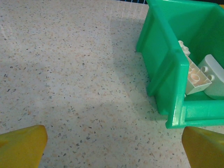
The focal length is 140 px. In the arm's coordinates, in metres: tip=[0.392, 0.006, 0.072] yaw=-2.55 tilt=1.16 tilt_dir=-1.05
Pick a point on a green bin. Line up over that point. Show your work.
Green bin: pixel (164, 70)
Going straight down, the gripper lands at: (105, 153)
Offset right in the image ≈ 0.055 m
Offset up in the image ≈ 0.071 m
Image right, in the arm's axes = (cos(yaw), sin(yaw)) = (cos(-2.55), sin(-2.55)) = (-0.830, -0.558)
Image up, in the arm's axes = (-sin(yaw), cos(yaw)) = (0.558, -0.830)
Move = offset right × image right + offset up × image up = 0.055 × (-0.830, -0.558) + 0.071 × (0.558, -0.830) = (-0.006, -0.090) m
Target = tip + move = (0.392, 0.006) + (-0.006, -0.090) = (0.386, -0.084) m
Distance to move = √((-0.006)² + (-0.090)²) = 0.090 m
Already lined up (within 0.02 m)? 0.090 ≥ 0.02, so no
